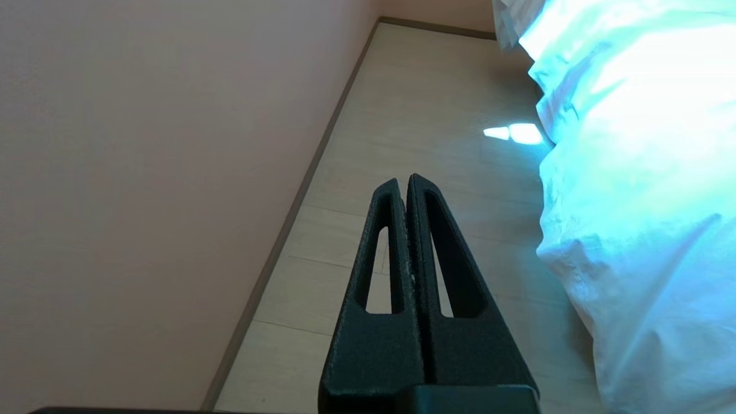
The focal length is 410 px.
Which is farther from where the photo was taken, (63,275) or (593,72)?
(593,72)

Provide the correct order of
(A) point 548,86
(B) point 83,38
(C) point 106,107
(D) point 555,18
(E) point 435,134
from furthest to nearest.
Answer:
(E) point 435,134
(D) point 555,18
(A) point 548,86
(C) point 106,107
(B) point 83,38

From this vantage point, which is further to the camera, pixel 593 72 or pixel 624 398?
pixel 593 72

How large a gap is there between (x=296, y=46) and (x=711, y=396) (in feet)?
3.111

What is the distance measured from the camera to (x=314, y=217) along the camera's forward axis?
1.168 meters

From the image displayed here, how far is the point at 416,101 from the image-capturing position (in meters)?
1.775

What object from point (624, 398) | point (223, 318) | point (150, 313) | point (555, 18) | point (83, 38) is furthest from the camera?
point (555, 18)

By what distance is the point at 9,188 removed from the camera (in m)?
0.301

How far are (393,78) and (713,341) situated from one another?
167.2 cm

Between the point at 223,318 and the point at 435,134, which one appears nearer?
the point at 223,318

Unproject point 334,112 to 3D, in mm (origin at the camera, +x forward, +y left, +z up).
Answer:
(1537, 123, 354)

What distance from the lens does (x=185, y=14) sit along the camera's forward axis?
48.6 cm

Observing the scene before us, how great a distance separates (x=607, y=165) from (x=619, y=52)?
1.027 ft

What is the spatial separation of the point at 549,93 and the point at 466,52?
4.698ft

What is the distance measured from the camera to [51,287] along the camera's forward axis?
35.5 cm

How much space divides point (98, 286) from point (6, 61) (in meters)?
0.225

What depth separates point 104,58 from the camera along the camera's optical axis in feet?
1.223

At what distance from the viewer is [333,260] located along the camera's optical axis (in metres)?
1.062

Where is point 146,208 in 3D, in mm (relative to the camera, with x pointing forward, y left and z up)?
(476, 259, -1)

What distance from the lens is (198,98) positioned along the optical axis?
1.806 ft

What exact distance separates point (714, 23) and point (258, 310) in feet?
3.599

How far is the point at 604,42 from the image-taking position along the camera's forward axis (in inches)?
34.61

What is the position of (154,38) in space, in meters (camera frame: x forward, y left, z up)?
(0.436, 0.230, 0.181)
